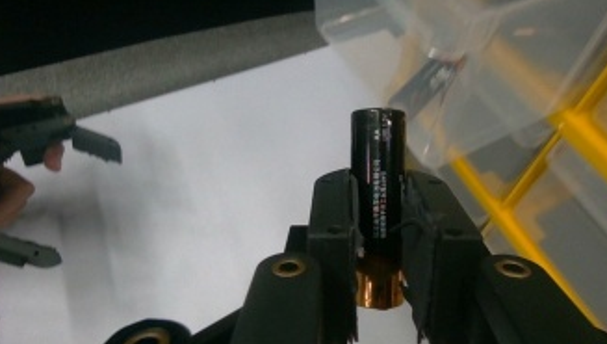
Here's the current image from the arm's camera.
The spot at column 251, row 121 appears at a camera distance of 48 centimeters.
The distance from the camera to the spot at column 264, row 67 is 53 centimeters.
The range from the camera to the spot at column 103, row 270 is 39 centimeters.
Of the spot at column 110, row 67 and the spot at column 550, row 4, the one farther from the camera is the spot at column 110, row 67.
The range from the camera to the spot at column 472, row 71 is 13 centimeters.
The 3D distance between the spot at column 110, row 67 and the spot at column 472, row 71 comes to 151 centimeters.
